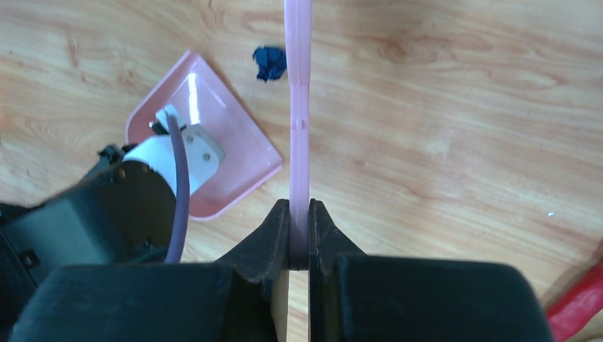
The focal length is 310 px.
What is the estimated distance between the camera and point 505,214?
0.253 m

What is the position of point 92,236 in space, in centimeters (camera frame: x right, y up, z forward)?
(-9.3, -3.0, 13.7)

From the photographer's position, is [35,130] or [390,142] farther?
[35,130]

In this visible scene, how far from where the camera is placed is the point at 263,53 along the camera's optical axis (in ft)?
0.915

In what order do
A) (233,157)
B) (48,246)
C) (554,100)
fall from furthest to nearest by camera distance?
1. (233,157)
2. (554,100)
3. (48,246)

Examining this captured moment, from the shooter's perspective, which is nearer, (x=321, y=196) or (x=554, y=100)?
(x=554, y=100)

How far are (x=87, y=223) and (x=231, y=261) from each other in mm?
99

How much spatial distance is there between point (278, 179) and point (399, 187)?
0.393 feet

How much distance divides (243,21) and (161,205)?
19.3 cm

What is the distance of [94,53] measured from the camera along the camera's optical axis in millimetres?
357

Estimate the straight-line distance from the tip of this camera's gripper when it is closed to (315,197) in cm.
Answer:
16.1

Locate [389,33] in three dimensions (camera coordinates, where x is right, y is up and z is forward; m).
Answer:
(0.074, 0.110, 0.247)

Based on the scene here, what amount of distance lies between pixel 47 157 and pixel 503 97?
56.0 centimetres

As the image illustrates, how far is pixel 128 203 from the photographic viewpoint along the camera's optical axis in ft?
0.508

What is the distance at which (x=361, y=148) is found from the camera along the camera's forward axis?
28.0 centimetres

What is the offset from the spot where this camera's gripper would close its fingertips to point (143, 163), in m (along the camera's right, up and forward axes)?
(-0.088, 0.022, 0.035)

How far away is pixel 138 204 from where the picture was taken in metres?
0.162

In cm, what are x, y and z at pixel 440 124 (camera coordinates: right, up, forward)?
(11.8, 3.7, 25.2)

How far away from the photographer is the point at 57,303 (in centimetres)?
3.2

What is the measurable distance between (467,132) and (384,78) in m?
0.080

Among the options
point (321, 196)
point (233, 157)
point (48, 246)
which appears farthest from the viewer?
point (233, 157)

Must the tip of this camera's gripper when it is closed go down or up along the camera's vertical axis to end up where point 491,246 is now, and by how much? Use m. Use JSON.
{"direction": "down", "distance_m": 0.049}

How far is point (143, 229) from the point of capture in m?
0.159

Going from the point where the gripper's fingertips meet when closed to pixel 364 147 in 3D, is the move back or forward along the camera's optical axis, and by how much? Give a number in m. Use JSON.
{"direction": "forward", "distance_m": 0.129}

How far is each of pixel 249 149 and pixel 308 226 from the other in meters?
0.219

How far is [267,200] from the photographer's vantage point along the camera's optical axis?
33.0cm

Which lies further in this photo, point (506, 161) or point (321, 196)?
point (321, 196)
